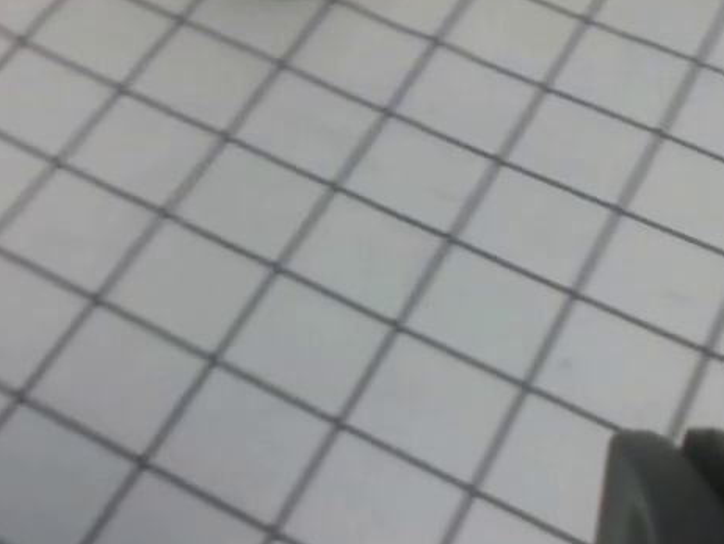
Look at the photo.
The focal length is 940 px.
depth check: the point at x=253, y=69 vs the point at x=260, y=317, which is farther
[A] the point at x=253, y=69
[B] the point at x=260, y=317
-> A
